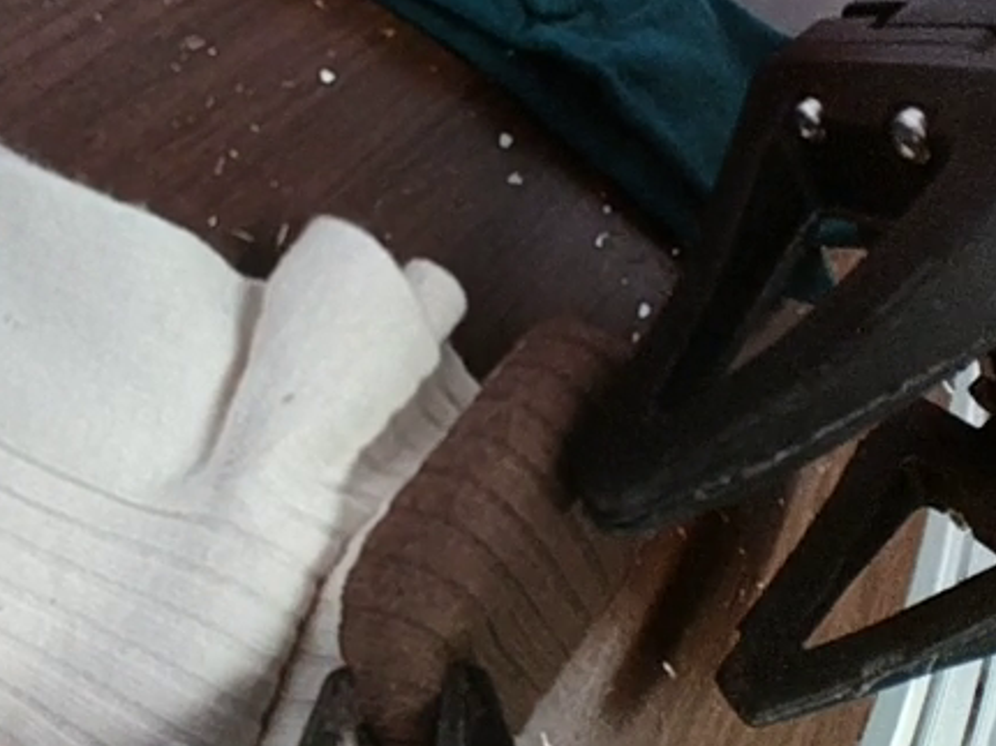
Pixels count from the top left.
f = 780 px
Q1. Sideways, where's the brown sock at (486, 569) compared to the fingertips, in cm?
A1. right 1 cm

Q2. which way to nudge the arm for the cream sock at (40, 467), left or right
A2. left

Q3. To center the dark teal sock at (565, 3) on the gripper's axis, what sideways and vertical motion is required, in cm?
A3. right 4 cm, then up 8 cm

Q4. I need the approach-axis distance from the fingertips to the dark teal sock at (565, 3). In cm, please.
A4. roughly 13 cm

